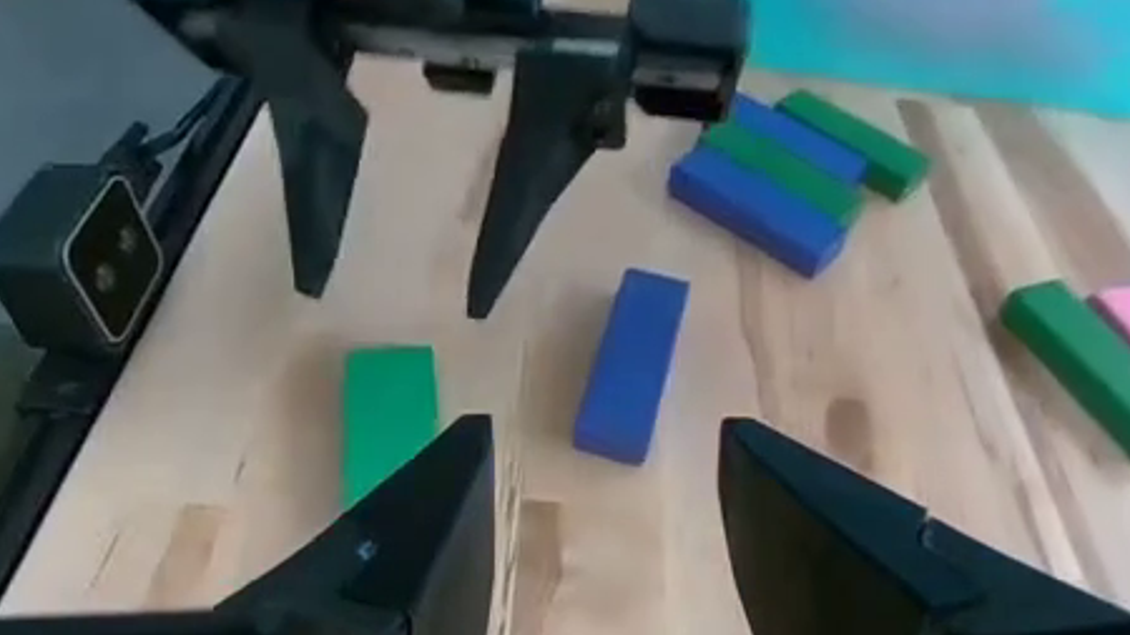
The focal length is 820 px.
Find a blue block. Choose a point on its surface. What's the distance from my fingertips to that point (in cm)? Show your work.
Where the fingertips would meet: pixel (629, 448), depth ≈ 10.9 cm
Blue block: pixel (616, 422), depth ≈ 25.9 cm
Forward = object depth - fingertip depth = 25.9 - 10.9 = 15.0 cm
Right of the fingertips ≈ 1.0 cm
Down from the fingertips ≈ 1.8 cm
Distance = √(forward² + right² + down²) = √(15.0² + 1.0² + 1.8²) = 15.1 cm
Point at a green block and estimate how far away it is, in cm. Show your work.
Location: (1128, 397)
Opposite edges: (1075, 396), (1128, 346)
Span in the image = √((1128 - 1075)² + (396 - 346)²) = 73 px
True span ≈ 2.7 cm
Distance = focal length × true span / span in the image = 820 × 2.7 / 73 = 30.3 cm
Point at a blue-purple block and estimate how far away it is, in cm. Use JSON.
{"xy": [817, 149], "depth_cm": 37.0}
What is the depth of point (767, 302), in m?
0.32
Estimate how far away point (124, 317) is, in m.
0.27
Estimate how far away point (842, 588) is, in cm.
7.4
